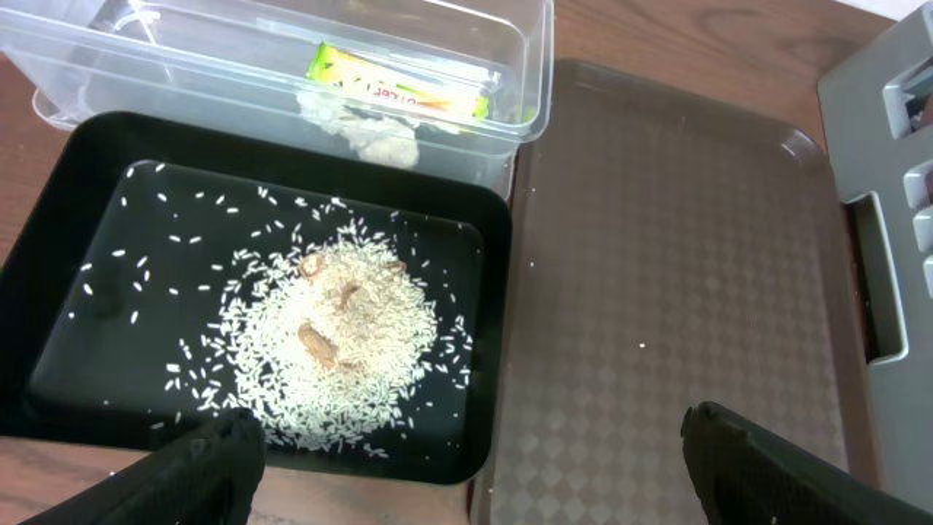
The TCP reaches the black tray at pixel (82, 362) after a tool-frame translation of 222 millimeters to the left, 97 millimeters down and 145 millimeters forward.
